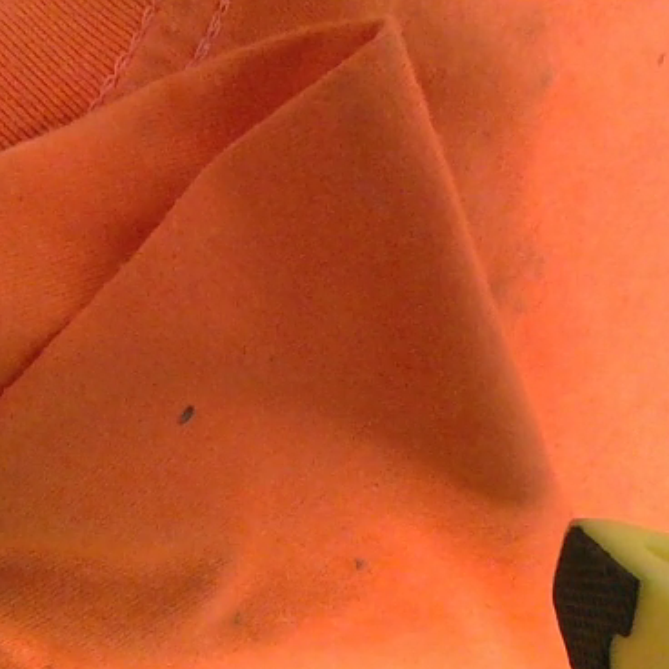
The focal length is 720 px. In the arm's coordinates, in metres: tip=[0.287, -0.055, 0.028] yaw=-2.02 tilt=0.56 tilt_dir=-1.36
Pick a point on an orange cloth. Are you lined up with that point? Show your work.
Orange cloth: pixel (297, 144)
Going straight down, the gripper lands at: (211, 512)
Offset right in the image: about 0.013 m
Offset up in the image: about 0.053 m
Image right, in the arm's axes = (cos(yaw), sin(yaw)) = (cos(-2.02), sin(-2.02)) = (-0.434, -0.901)
Image up, in the arm's axes = (-sin(yaw), cos(yaw)) = (0.901, -0.434)
Move = offset right * image right + offset up * image up = 0.013 * (-0.434, -0.901) + 0.053 * (0.901, -0.434) = (0.042, -0.035) m
New position = tip + move = (0.287, -0.055) + (0.042, -0.035) = (0.329, -0.090) m
Length of the move = sqrt(0.042^2 + (-0.035)^2) = 0.055 m
Lined up (within 0.02 m)? 0.055 >= 0.02, so no
